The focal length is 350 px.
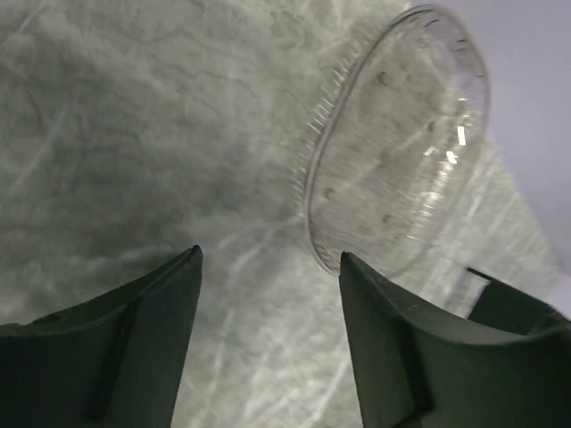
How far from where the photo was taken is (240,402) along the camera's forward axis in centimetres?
21.4

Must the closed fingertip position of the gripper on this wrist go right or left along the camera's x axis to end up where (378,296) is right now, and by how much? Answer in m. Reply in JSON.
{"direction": "right", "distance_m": 0.031}

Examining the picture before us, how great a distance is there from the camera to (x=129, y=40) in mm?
109

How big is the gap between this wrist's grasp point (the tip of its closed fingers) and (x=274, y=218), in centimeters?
3.0

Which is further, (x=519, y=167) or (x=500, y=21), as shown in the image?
(x=519, y=167)

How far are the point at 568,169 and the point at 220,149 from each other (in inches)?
11.12

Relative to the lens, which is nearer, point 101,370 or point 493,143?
point 101,370

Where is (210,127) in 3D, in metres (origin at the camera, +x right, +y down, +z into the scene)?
(-0.029, -0.034, 0.136)

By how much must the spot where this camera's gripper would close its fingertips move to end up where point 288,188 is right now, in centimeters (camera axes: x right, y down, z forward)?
(0.8, -3.1, 2.3)

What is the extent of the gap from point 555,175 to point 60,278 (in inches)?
14.04

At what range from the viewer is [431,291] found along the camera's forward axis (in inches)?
12.84

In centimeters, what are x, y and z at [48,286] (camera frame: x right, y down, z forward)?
(-8.3, 2.5, 12.2)

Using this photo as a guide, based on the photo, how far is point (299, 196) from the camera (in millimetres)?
178

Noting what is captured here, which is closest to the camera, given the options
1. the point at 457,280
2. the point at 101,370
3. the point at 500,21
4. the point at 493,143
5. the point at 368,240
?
the point at 101,370

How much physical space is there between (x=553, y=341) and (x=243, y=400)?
0.213 m

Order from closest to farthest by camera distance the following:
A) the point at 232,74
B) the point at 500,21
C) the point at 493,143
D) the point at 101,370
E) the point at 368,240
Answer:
the point at 101,370 < the point at 232,74 < the point at 500,21 < the point at 368,240 < the point at 493,143

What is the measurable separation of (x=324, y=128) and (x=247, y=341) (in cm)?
12.3

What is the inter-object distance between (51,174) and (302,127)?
0.102 meters

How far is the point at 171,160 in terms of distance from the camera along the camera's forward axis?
0.432ft

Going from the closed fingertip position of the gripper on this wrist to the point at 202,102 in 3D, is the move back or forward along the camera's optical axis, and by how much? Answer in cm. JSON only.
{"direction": "back", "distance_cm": 1.9}

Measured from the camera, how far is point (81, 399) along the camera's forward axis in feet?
0.214

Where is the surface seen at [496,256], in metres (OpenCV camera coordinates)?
(0.248, 0.047, 0.405)

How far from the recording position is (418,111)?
0.211 m

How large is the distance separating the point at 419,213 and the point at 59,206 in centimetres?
22.7

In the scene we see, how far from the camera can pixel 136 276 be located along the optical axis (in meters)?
0.141

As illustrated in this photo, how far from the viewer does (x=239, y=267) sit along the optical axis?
0.565 feet

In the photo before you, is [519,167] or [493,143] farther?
[519,167]
